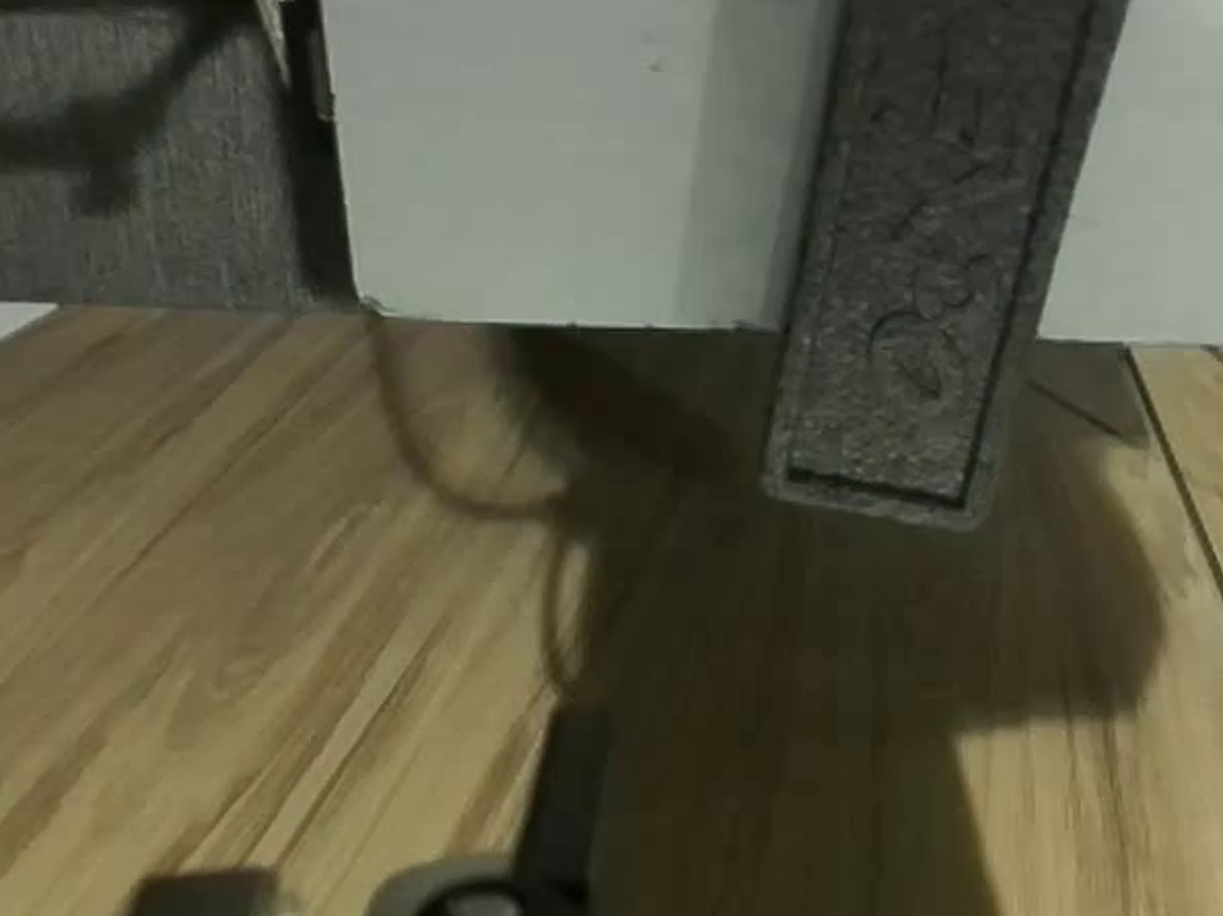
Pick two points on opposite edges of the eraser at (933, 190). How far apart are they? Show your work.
Real size ≈ 5.2 cm
Opposite edges: (812, 168), (1067, 215)
Size in the image = √((1067 - 812)² + (215 - 168)²) = 259 px
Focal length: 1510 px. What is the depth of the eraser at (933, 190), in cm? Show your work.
Depth = focal length · real size / size in the image = 1510 · 5.2 / 259 = 30.3 cm
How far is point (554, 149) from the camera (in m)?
0.323
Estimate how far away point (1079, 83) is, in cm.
28.7
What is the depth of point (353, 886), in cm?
60.8
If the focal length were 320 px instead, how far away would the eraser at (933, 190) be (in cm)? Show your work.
Depth = focal length · real size / size in the image = 320 · 5.2 / 259 = 6.4 cm
